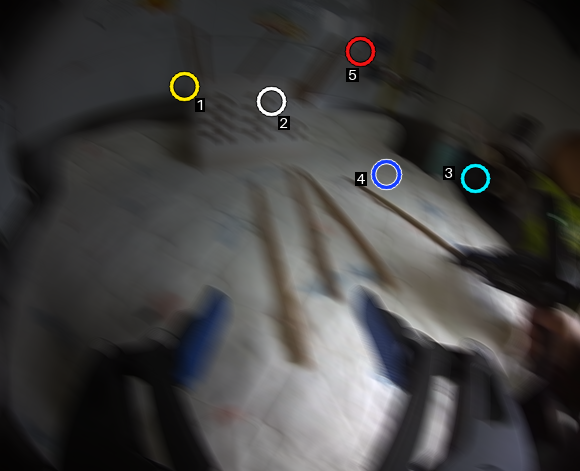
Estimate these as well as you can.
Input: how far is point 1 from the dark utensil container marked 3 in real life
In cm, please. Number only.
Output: 67.7
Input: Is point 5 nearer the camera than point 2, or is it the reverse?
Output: point 2
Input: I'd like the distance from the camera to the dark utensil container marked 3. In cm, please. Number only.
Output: 40.7
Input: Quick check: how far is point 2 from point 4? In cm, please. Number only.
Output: 25.6
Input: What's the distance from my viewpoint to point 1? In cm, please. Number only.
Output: 31.1
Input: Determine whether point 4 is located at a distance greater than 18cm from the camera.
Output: Yes.
